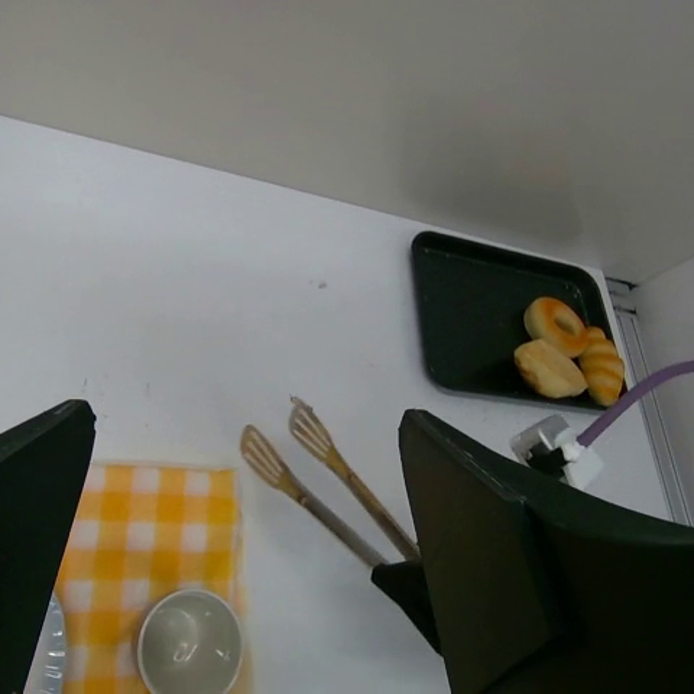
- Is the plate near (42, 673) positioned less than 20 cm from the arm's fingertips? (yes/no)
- No
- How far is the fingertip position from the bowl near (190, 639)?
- 40.6 cm
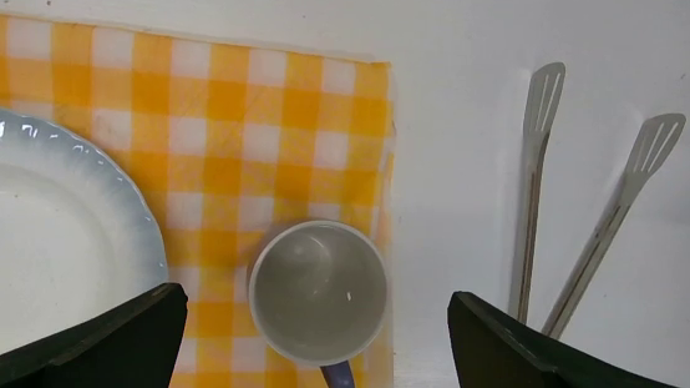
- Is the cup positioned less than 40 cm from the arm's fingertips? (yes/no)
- Yes
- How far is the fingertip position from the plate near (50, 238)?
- 25.1 cm
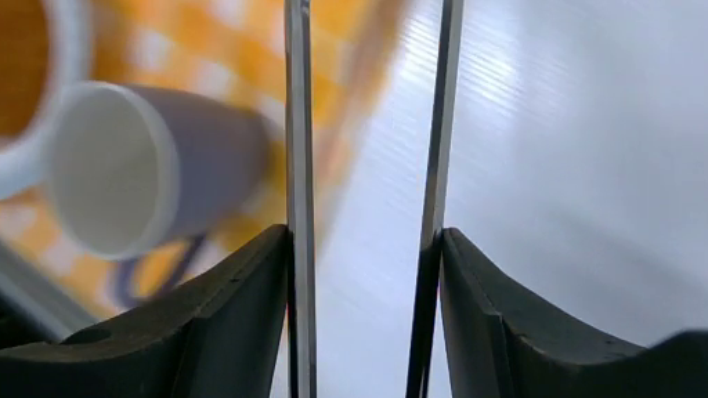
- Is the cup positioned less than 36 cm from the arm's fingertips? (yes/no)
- Yes
